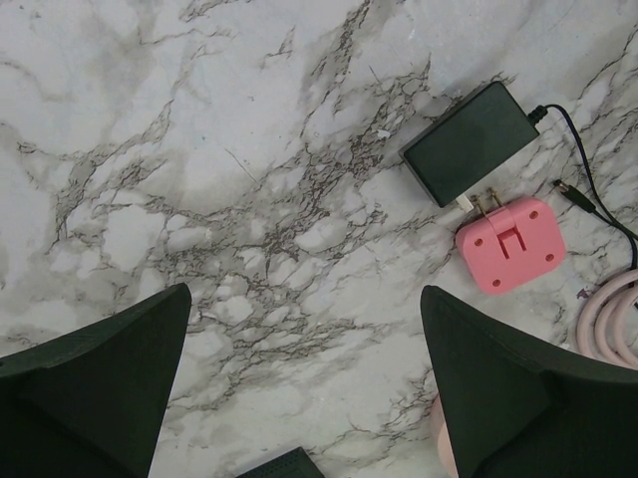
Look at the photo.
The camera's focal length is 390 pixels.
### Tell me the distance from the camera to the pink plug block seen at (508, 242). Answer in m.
0.268 m

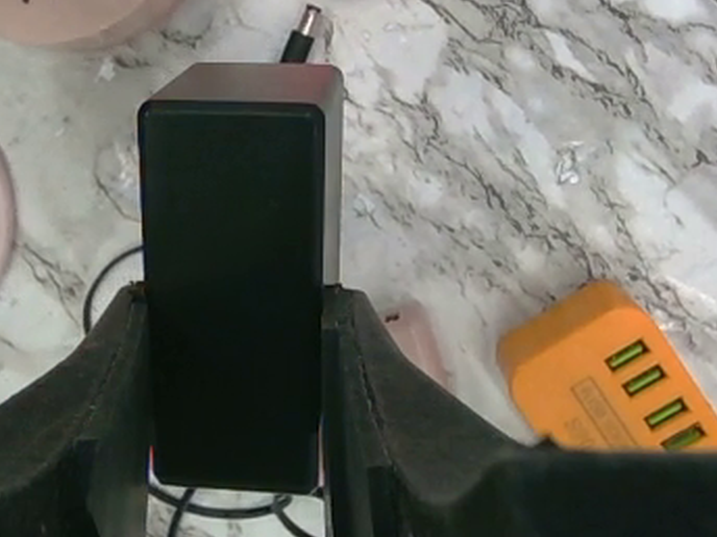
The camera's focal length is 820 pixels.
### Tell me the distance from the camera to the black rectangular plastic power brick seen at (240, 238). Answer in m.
0.129 m

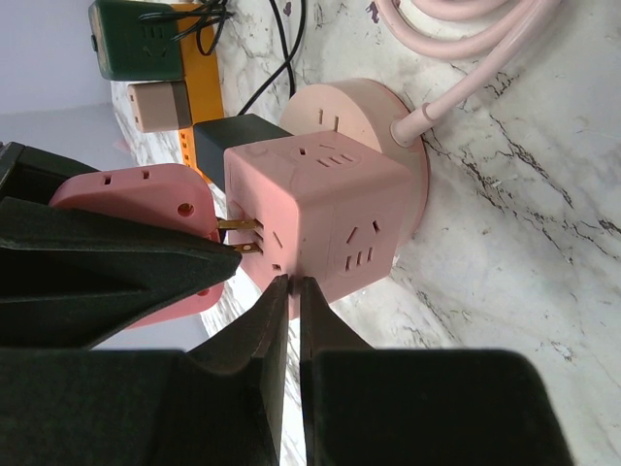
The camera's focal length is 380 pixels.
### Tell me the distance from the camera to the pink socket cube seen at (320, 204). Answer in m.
0.134 m

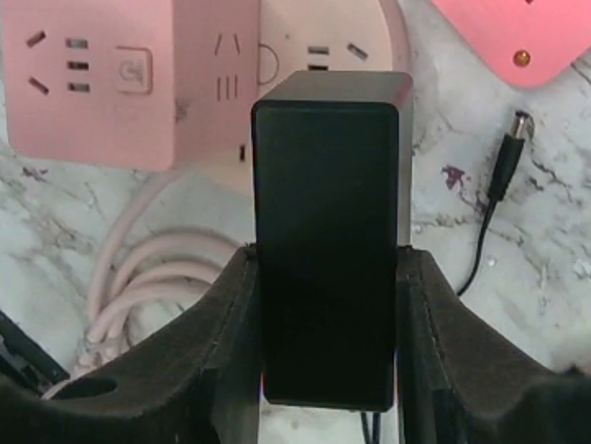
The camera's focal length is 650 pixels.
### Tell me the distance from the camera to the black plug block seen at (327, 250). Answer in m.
0.133 m

